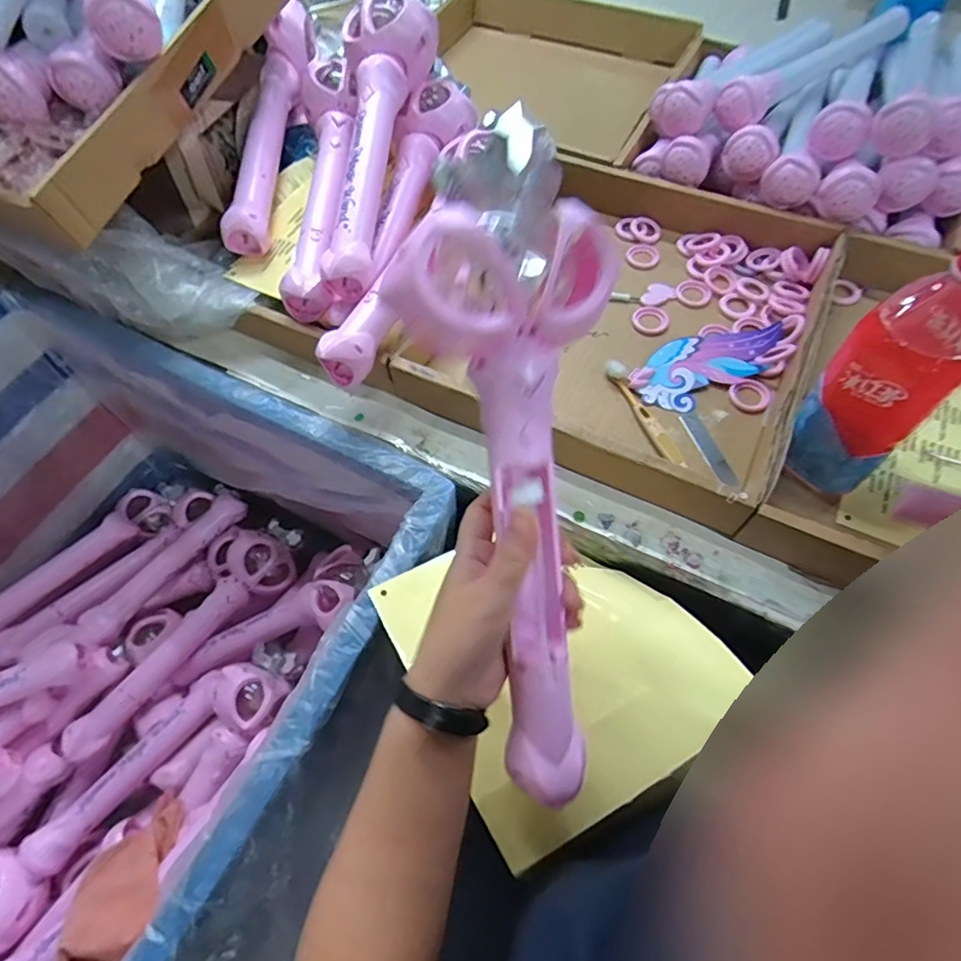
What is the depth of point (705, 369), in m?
0.556
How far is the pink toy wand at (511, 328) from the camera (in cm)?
31.1
